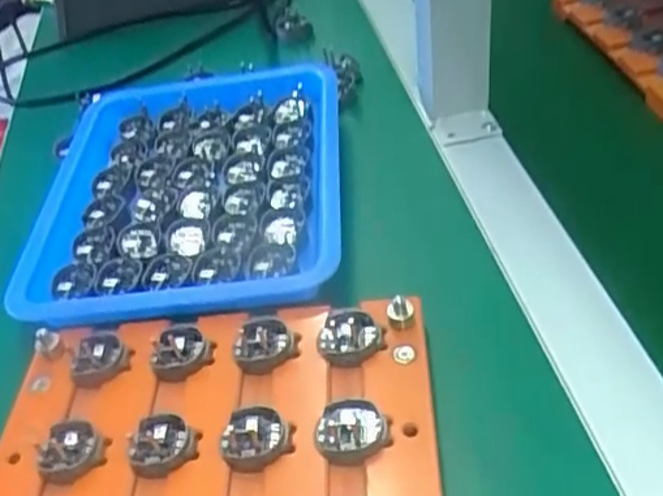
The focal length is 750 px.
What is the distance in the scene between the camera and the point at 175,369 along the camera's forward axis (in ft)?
1.121

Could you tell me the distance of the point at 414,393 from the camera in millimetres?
313

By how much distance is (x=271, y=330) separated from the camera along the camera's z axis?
1.145 feet

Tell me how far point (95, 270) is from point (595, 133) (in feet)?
1.656

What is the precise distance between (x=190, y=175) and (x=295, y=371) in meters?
0.177

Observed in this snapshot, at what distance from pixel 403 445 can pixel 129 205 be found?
0.239 metres

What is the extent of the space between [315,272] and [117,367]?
0.104 meters

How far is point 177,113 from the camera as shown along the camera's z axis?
51.3 cm

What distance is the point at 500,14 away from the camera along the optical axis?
414mm

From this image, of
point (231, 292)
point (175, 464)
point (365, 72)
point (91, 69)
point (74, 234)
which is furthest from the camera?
point (91, 69)

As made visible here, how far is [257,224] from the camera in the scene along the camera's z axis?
0.418m

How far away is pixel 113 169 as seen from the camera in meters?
0.485

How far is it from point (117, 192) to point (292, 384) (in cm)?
19.9

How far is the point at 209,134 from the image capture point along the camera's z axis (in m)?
0.498

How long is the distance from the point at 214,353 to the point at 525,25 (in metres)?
0.272

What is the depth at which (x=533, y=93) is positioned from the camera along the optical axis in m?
0.602

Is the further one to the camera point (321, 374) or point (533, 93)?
point (533, 93)

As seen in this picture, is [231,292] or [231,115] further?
[231,115]

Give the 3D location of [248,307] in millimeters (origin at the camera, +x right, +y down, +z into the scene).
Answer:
(-41, 29, 368)

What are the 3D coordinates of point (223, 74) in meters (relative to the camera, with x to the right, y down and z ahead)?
(-0.079, -0.126, 0.549)

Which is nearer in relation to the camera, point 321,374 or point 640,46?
point 321,374

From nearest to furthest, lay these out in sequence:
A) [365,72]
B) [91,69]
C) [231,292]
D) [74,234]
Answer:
[231,292] → [74,234] → [365,72] → [91,69]

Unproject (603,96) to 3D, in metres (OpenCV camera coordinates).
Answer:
(0.232, -0.129, 0.647)
